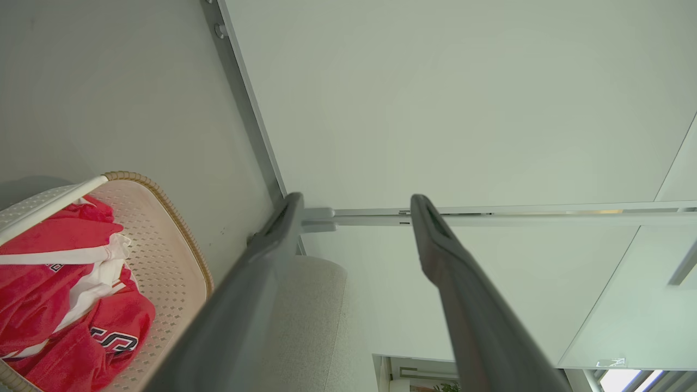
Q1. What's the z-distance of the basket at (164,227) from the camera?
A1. Close to 41.1 cm.

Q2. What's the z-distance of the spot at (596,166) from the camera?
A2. Close to 71.3 cm.

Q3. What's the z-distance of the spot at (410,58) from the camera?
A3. Close to 64.2 cm.

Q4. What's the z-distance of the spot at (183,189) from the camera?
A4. Close to 60.0 cm.

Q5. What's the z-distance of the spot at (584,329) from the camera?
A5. Close to 109.4 cm.

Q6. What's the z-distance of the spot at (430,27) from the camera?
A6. Close to 59.9 cm.

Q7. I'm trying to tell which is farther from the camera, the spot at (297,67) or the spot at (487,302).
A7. That's the spot at (297,67).

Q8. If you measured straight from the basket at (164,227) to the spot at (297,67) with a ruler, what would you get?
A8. Straight line: 49.5 cm.

